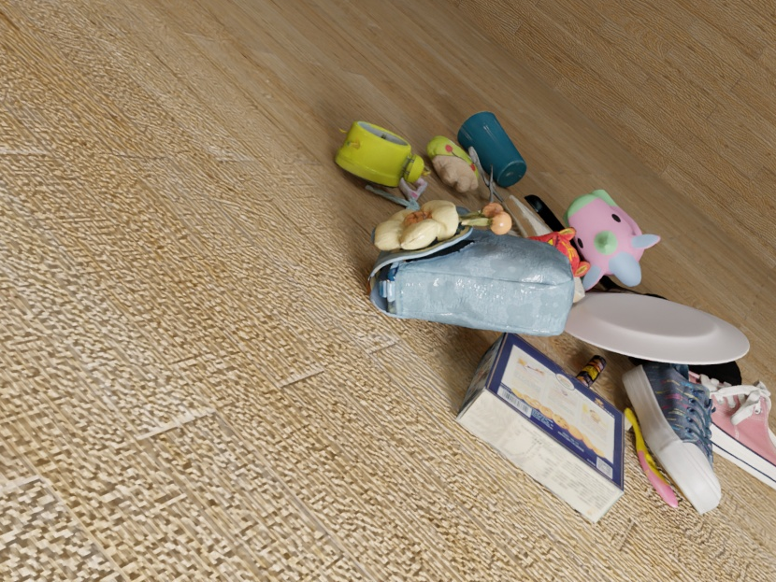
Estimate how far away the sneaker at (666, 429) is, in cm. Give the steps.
Opposite edges: (652, 362), (708, 511)
Physical size across the line of sight ≈ 16.6 cm
Apparent size = √((708 - 652)² + (511 - 362)²) = 159 px
Focal length ≈ 860 px
Depth = focal length · physical size / apparent size = 860 · 16.6 / 159 = 89.8 cm
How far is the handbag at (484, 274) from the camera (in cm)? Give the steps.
Opposite edges: (374, 264), (575, 291)
Physical size across the line of sight ≈ 18.8 cm
Apparent size = √((575 - 374)² + (291 - 264)²) = 203 px
Depth = focal length · physical size / apparent size = 860 · 18.8 / 203 = 79.6 cm
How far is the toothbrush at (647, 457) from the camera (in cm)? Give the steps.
Opposite edges: (624, 409), (674, 507)
Physical size across the line of sight ≈ 11.2 cm
Apparent size = √((674 - 624)² + (507 - 409)²) = 110 px
Depth = focal length · physical size / apparent size = 860 · 11.2 / 110 = 87.6 cm
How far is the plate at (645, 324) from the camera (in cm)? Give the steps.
Opposite edges: (570, 310), (749, 348)
Physical size across the line of sight ≈ 22.2 cm
Apparent size = √((749 - 570)² + (348 - 310)²) = 183 px
Depth = focal length · physical size / apparent size = 860 · 22.2 / 183 = 104.3 cm
